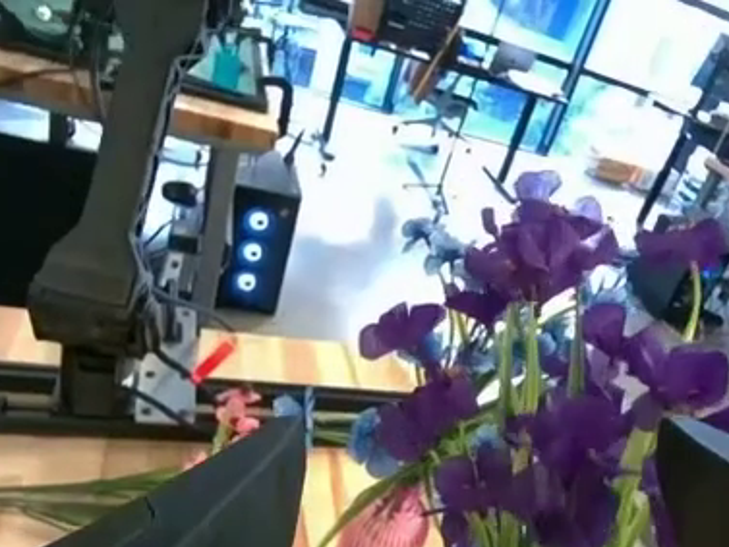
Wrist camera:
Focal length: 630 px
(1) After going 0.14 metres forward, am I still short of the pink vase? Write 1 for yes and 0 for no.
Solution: 1
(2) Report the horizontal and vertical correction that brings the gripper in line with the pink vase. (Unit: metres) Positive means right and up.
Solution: -0.049, -0.233
